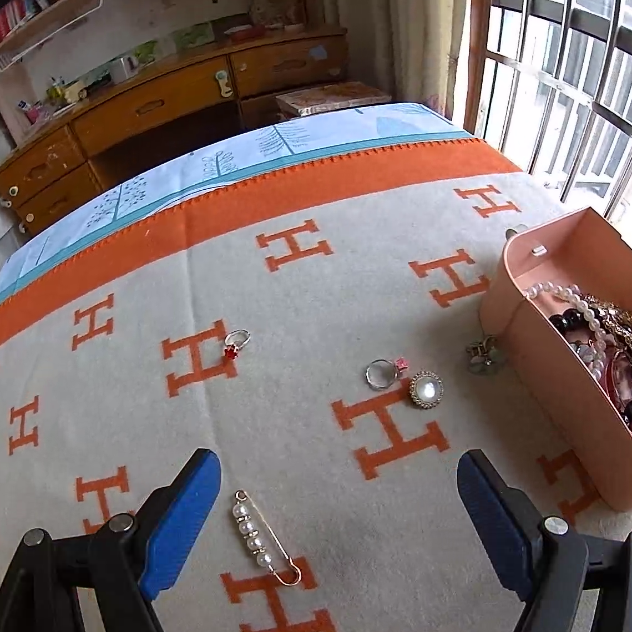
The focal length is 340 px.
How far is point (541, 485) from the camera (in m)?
0.147
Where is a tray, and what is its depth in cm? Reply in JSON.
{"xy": [520, 330], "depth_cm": 15.9}
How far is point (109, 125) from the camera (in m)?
0.636
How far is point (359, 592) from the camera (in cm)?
13.3
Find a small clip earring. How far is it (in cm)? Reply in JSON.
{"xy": [481, 353], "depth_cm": 17.6}
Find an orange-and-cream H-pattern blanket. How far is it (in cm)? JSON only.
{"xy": [115, 409], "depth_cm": 18.5}
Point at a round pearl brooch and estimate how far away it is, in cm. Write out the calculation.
Position in the image: (428, 389)
Opposite edges: (422, 408), (429, 371)
Span in the image = sqrt((429 - 422)**2 + (408 - 371)**2) = 38 px
Actual span ~ 2.0 cm
Distance from the camera = focal length * actual span / span in the image = 340 * 2.0 / 38 = 17.9 cm
